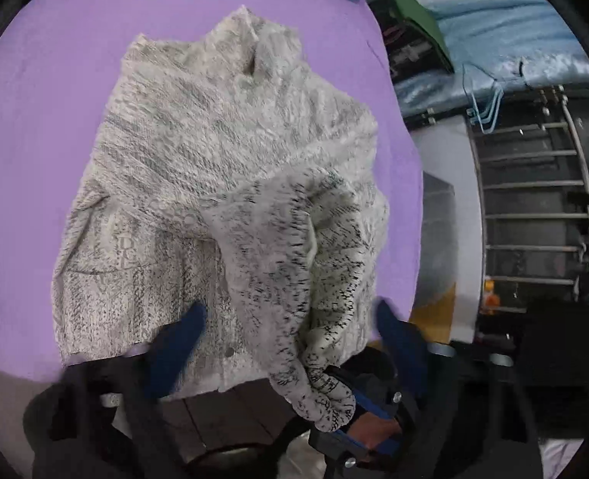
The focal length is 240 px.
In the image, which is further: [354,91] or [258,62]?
[354,91]

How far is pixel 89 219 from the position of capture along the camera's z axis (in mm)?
217

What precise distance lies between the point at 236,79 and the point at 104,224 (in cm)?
29.6

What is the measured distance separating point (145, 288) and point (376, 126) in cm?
46.5

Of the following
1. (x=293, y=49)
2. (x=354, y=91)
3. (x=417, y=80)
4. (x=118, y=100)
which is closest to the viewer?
(x=118, y=100)

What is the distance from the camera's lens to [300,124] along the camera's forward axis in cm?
39.2

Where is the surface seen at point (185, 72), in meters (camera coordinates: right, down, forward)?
(-0.148, -0.234, 0.246)

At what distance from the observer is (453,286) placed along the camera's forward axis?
83.3cm

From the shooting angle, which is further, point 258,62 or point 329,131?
point 329,131

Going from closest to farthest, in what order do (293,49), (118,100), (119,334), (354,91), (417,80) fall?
(118,100), (119,334), (293,49), (354,91), (417,80)

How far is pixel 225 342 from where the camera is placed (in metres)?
0.324

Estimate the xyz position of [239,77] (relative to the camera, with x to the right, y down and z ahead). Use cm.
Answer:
(-8.8, -26.6, 32.0)

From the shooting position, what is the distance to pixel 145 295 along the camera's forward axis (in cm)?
25.9

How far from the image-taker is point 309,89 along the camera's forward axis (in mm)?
386

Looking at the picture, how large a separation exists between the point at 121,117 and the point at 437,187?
0.898 m

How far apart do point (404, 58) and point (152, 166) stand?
0.981 m

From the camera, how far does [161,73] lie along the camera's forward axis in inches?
8.56

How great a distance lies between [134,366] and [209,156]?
0.928 ft

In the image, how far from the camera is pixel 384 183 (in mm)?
490

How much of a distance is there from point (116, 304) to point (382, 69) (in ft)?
2.664

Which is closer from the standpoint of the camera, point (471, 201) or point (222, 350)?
point (222, 350)

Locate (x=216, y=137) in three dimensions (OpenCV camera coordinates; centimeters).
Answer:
(-10.6, -14.0, 29.4)

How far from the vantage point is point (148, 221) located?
26.0 centimetres
